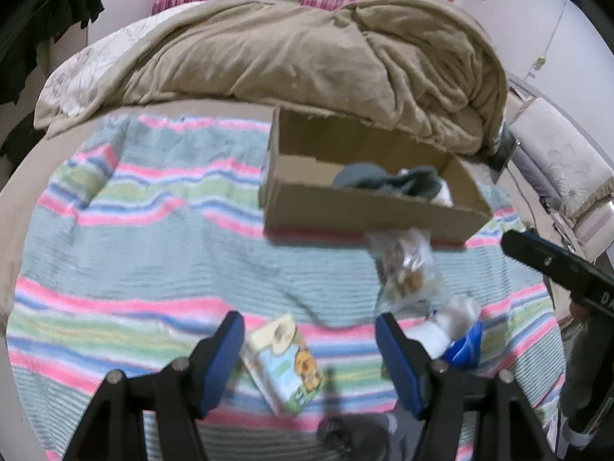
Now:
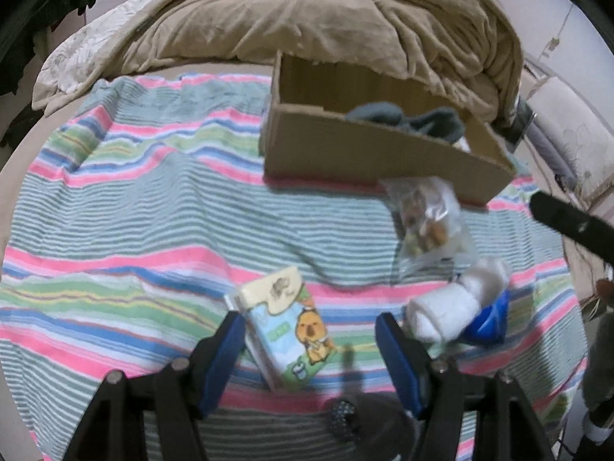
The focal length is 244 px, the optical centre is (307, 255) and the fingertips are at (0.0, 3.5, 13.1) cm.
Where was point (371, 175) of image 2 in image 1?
[358, 227]
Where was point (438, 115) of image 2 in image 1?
[418, 174]
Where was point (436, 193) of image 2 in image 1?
[413, 246]
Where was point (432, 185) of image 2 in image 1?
[411, 237]
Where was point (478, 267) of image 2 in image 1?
[450, 307]
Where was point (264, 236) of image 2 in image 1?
[266, 286]
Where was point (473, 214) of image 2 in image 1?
[451, 254]
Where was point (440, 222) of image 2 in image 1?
[416, 271]
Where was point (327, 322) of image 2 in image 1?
[319, 357]
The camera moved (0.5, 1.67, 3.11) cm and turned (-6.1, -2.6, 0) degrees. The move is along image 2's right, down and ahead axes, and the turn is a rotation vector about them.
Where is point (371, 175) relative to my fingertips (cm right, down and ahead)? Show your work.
In image 1: (358, 227)
Lens distortion: too large to triangulate
Depth by eye: about 18.6 cm
Right of the camera: about 5.2 cm
Down from the camera: about -6.5 cm
From the fingertips = (right, down, depth) - fingertips = (5.2, -6.5, 18.6) - (0.0, 3.5, 13.1) = (5.2, -10.0, 5.5) cm
Between the fingers? no
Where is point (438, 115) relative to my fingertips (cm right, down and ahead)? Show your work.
In image 1: (418, 174)
Lens distortion: too large to triangulate
Depth by eye: about 14.6 cm
Right of the camera: about 10.2 cm
Down from the camera: about -10.8 cm
From the fingertips = (right, down, depth) - fingertips = (10.2, -10.8, 14.6) - (0.0, 3.5, 13.1) = (10.2, -14.3, 1.5) cm
Between the fingers? no
